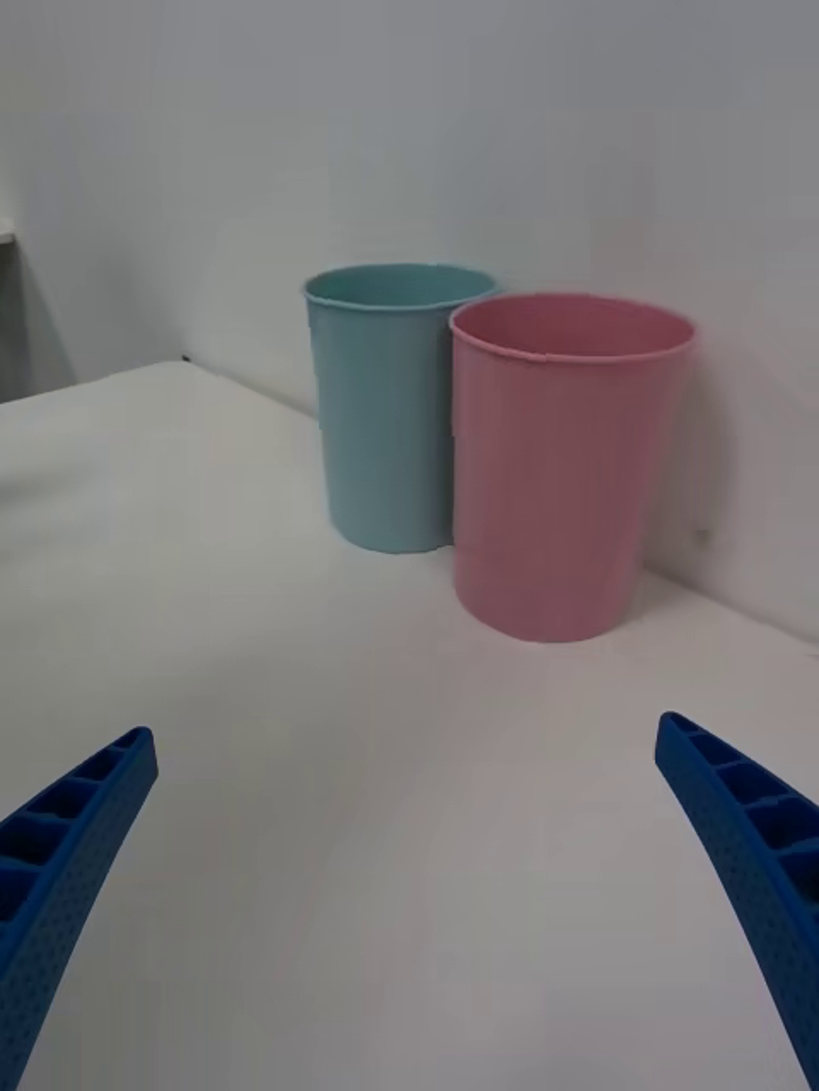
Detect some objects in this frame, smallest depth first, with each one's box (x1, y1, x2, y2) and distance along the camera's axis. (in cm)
pink plastic cup: [450, 293, 696, 641], 40.3 cm
light blue plastic cup: [304, 264, 497, 552], 49.9 cm

